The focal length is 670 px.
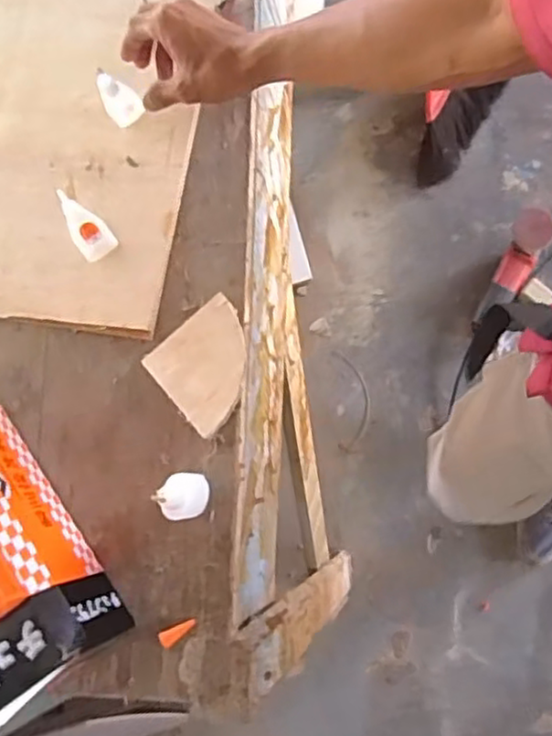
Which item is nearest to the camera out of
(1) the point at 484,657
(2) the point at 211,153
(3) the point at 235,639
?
(3) the point at 235,639

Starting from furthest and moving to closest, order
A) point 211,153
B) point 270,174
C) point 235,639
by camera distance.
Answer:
1. point 270,174
2. point 211,153
3. point 235,639

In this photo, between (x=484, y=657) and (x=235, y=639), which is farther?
(x=484, y=657)

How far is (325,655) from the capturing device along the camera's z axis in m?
1.305

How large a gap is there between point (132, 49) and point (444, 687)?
1.179 metres

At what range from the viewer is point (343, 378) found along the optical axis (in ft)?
4.569

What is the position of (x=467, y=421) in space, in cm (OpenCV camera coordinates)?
(20.1, 5.6, 68.2)

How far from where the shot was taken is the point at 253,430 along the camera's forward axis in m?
0.685

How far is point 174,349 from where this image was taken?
0.640m

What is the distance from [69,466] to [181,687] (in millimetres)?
224

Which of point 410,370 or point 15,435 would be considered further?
point 410,370

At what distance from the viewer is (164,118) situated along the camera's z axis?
0.687 m

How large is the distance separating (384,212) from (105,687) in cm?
109.1

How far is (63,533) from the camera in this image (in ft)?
2.058

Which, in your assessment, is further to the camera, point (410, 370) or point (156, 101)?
point (410, 370)

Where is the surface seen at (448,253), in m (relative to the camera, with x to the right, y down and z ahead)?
(0.364, -0.239, 1.382)

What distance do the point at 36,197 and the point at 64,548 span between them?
337 millimetres

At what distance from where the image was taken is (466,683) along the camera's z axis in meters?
1.242

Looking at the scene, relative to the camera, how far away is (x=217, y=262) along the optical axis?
65.9 centimetres

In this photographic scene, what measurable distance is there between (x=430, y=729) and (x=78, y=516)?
956 millimetres

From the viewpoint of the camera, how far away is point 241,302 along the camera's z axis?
25.71 inches

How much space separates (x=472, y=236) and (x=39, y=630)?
113.6cm

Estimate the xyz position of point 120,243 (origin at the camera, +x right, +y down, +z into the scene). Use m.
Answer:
(-0.147, -0.119, 0.679)
